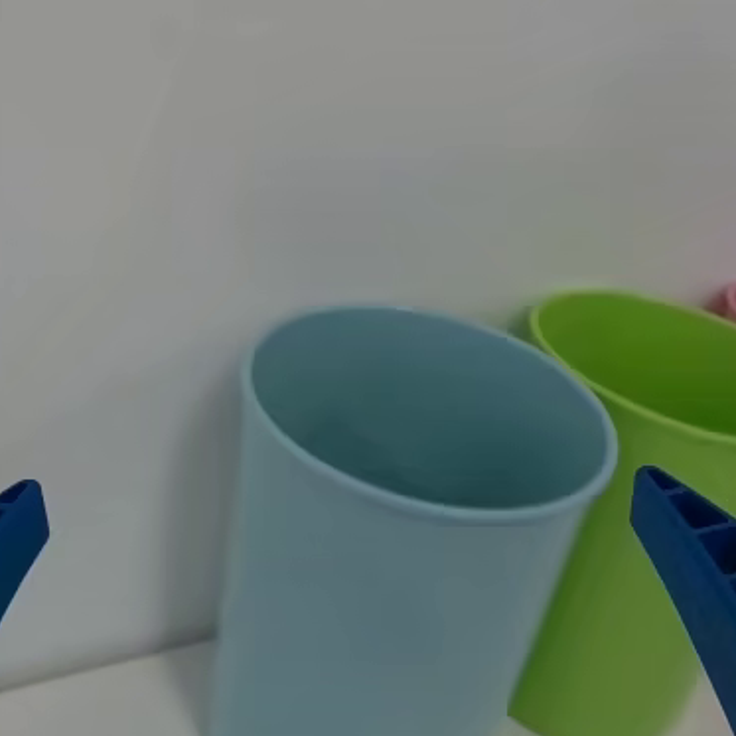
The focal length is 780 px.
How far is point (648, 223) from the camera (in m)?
0.495
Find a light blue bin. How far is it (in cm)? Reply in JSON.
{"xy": [397, 571], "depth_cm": 29.1}
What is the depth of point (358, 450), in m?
0.428
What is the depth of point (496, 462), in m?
0.404
